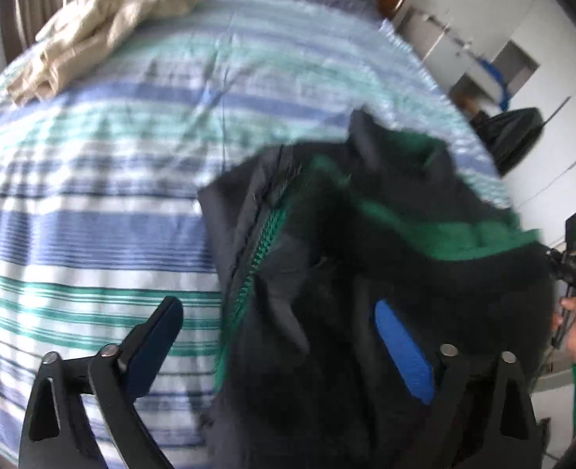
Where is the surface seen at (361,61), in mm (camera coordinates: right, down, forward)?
(203, -461, 506)

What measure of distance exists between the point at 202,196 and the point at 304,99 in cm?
24.1

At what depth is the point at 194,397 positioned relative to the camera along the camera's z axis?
13.1 cm

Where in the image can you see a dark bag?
[517, 136]

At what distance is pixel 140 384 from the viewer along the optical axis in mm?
60

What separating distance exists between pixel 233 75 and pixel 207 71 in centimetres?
3.9

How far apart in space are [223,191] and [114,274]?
11.0 centimetres

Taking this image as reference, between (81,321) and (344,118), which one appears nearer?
(81,321)

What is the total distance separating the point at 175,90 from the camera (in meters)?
0.25

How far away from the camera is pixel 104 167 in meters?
0.18

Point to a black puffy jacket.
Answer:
(359, 285)

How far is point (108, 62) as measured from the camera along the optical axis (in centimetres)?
23.4

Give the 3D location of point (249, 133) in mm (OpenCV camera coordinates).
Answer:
(-42, -114, 255)

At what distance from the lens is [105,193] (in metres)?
0.17

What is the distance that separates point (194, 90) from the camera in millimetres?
257

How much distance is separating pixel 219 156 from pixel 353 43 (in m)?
0.69

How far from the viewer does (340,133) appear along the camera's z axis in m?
0.31

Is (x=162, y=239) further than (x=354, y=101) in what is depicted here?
No

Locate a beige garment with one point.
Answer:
(104, 29)

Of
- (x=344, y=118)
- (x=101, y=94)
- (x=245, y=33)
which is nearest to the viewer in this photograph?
(x=101, y=94)

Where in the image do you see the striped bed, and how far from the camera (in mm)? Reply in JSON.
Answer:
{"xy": [104, 206], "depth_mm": 165}
